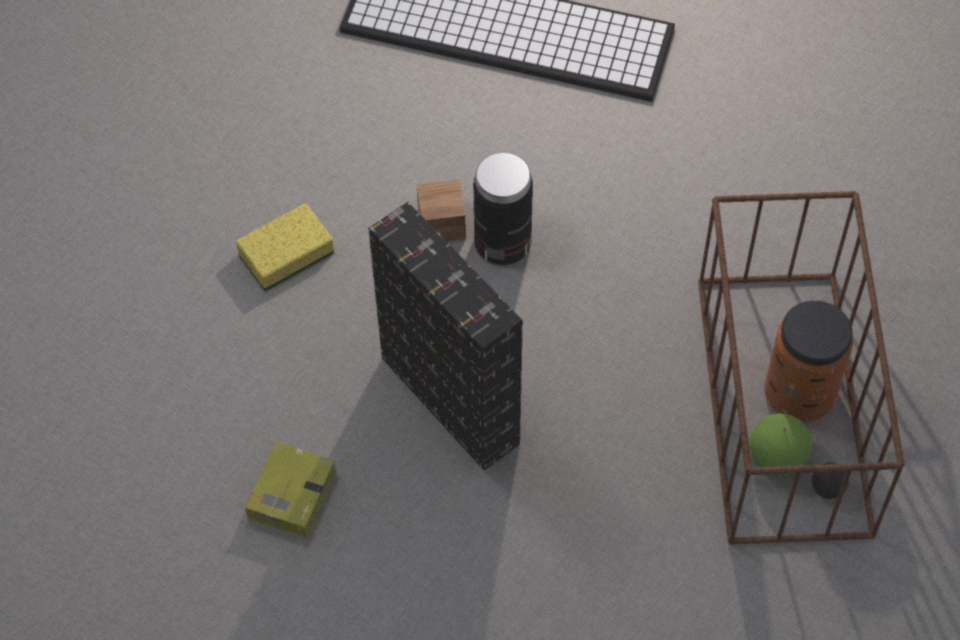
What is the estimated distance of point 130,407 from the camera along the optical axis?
2337mm

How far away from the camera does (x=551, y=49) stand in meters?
2.590

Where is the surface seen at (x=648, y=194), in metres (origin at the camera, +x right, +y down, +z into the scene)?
(0.216, -0.161, 2.490)

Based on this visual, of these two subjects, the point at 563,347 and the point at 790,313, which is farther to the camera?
the point at 563,347

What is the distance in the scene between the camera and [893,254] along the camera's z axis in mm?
2440

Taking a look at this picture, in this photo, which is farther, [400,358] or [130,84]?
[130,84]

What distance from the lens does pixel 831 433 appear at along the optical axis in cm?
231.1

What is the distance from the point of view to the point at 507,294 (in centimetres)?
241.4

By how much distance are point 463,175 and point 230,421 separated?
1.485ft

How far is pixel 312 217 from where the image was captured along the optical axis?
2.435m

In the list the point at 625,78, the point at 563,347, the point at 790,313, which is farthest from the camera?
the point at 625,78

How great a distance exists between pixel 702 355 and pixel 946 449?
1.016 ft

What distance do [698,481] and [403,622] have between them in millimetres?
385

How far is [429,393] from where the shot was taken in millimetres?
2289

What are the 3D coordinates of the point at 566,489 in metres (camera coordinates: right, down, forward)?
(0.101, 0.199, 2.276)

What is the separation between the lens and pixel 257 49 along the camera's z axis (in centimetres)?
261.6

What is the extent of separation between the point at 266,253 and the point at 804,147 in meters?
0.711
